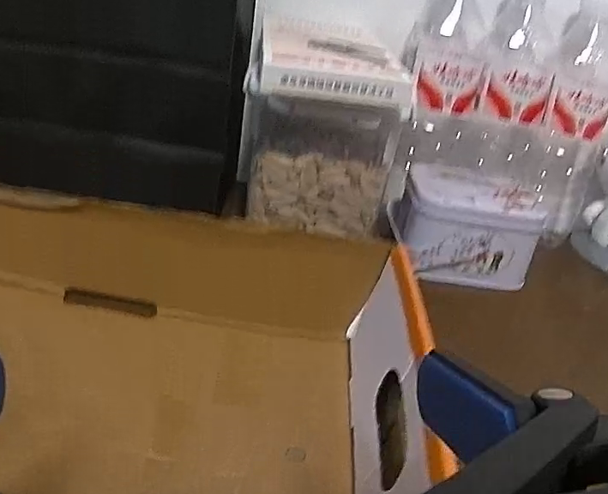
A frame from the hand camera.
What is the distance between the camera and point (86, 241)? Measure in cm. A rough figure will do. Roughly 36 centimeters.
If I'm looking through this camera, how far away is point (490, 85)? Measure in cm. A rough figure will do. Roughly 50 centimeters.
how far is point (580, 276) from point (490, 85) in real life
Measure in cm. A rough figure will do. Roughly 18 centimeters.
What's the camera depth reading for point (517, 104)? Measure in cm. A rough figure will do. Roughly 50 centimeters.
Based on this photo, what's the distance between point (211, 367) and point (297, 192)? Measure in cm. A rough figure will do. Roughly 16 centimeters.
Along the viewing direction, how far away is point (297, 192)? Measure in cm. A rough figure will do. Roughly 46 centimeters.
Please report the distance between the lens and point (211, 367). Measure in cm. A rough figure will do. Roughly 35 centimeters.
